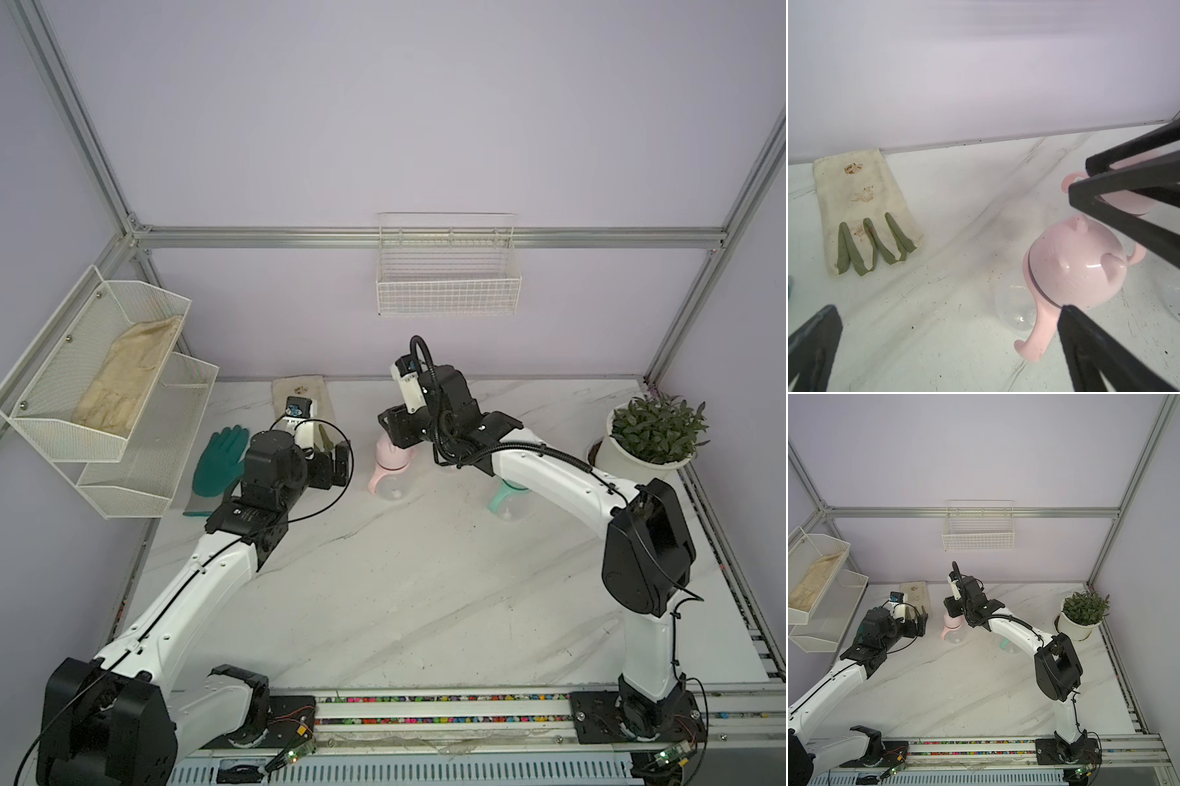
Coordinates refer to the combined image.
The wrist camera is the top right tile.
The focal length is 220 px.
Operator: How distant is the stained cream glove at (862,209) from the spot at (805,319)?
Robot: 16.0 centimeters
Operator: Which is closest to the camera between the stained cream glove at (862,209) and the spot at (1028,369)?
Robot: The spot at (1028,369)
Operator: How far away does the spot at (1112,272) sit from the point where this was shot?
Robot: 17.3 centimeters
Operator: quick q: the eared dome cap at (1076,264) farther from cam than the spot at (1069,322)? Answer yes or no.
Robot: Yes
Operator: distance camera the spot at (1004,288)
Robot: 33.1 centimeters
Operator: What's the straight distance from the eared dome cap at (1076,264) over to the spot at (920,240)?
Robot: 22.7 centimeters
